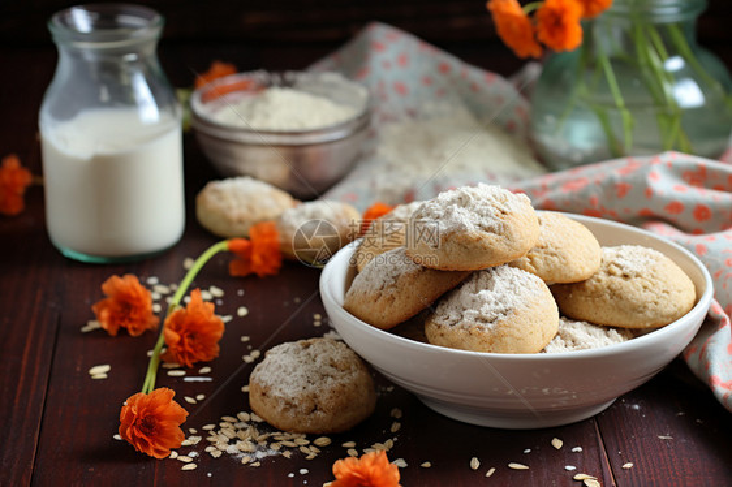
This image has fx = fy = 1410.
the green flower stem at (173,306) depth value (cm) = 82.5
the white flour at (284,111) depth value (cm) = 102.5
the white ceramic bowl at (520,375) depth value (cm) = 66.8
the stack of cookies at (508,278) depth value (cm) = 69.4
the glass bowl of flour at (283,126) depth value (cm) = 100.7
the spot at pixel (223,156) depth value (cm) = 100.9
